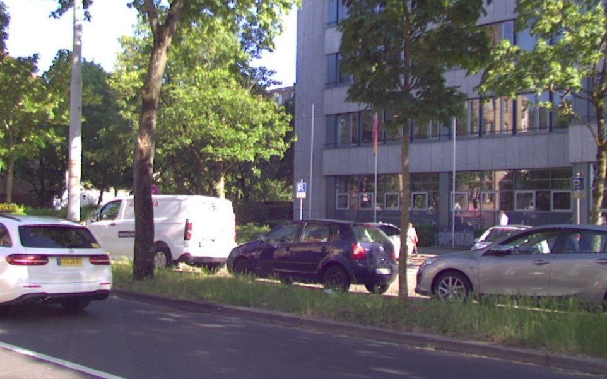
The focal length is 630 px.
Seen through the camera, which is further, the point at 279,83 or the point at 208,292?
the point at 279,83

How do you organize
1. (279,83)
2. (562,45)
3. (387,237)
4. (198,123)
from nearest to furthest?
(387,237), (562,45), (198,123), (279,83)

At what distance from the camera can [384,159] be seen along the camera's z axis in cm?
3699

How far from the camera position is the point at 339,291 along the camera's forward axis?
10724mm

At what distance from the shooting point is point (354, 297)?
11.3 m

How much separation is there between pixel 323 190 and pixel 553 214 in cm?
1391

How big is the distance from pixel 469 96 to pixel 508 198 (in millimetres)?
31381

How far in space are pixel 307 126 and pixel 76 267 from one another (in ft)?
110

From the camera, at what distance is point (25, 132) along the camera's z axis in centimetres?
1765

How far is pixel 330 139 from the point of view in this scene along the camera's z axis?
3957 cm

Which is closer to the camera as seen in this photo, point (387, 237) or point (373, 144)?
point (387, 237)

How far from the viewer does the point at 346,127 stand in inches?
1609

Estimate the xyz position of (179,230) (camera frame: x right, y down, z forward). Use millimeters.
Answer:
(-3003, 957, 15034)

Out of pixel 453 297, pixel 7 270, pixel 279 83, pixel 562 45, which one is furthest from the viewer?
pixel 279 83

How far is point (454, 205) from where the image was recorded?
31.7 meters

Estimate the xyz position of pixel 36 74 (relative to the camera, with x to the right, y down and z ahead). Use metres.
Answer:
(-7.70, -3.25, 17.67)

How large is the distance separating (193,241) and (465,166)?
872 inches

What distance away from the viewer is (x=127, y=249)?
8.69 metres

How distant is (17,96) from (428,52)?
43.4 ft

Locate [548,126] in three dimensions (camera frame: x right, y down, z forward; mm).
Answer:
(11854, -2993, 31663)

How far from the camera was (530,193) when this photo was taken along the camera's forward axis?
32.1 metres

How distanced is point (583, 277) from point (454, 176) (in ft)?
74.3

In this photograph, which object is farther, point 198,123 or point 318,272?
point 198,123
